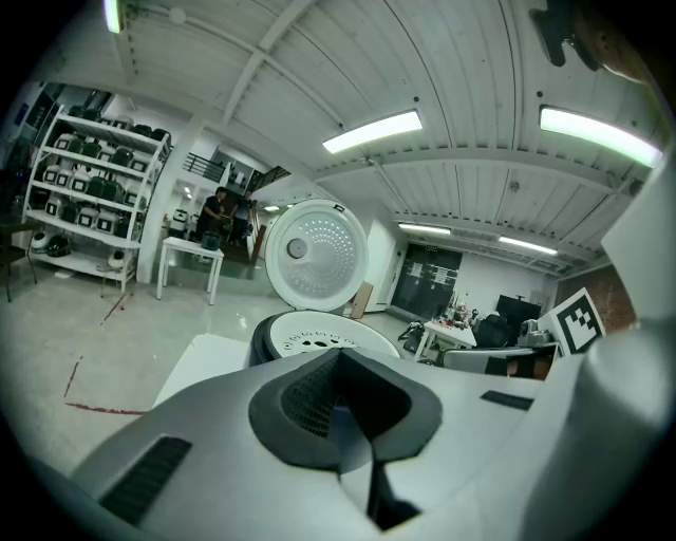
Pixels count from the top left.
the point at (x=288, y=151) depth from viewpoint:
2.542 m.
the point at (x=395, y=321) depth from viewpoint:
4.221 m.
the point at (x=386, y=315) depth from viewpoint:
4.629 m.
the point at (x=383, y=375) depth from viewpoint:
0.072 m.
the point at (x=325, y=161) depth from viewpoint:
2.622 m.
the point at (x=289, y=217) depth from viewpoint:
0.315 m.
